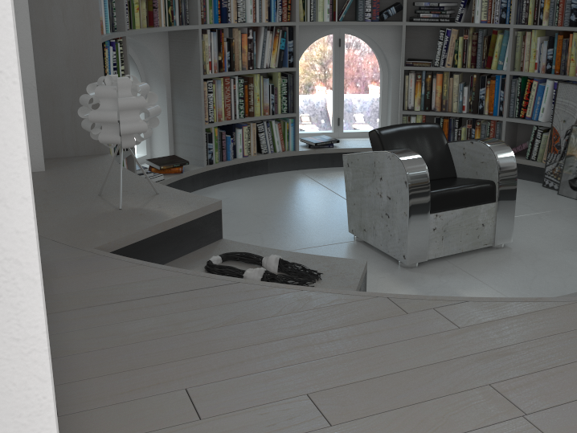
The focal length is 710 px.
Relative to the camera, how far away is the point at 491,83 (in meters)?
5.94

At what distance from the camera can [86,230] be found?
2.69 m

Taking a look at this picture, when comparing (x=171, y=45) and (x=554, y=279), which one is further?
(x=171, y=45)

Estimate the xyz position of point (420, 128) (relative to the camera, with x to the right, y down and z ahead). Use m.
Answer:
(0.86, -0.57, 4.59)

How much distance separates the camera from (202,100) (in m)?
5.56

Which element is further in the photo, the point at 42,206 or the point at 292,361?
the point at 42,206

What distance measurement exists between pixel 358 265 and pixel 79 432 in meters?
1.50

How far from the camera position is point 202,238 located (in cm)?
299

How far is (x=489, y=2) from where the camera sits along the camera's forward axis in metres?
5.81

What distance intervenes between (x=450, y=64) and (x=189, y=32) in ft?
7.36

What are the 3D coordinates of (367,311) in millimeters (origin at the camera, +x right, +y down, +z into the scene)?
(224, 267, 2013)

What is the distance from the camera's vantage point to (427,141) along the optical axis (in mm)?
4567

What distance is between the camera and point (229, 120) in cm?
583

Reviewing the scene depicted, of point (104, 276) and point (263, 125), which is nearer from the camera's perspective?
point (104, 276)

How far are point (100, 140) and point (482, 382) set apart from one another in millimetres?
1857

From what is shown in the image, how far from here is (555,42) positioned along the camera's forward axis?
18.2ft

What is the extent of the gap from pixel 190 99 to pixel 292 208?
1239 millimetres

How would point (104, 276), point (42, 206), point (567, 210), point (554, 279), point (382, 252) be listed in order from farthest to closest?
point (567, 210) → point (382, 252) → point (554, 279) → point (42, 206) → point (104, 276)

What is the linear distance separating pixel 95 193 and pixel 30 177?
7.31ft

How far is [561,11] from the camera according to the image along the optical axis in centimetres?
543

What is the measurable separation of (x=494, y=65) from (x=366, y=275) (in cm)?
370

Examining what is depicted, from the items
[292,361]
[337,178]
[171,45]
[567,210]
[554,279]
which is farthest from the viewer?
[337,178]

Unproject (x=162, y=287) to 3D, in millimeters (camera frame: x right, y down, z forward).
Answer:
(-379, 213, 2187)
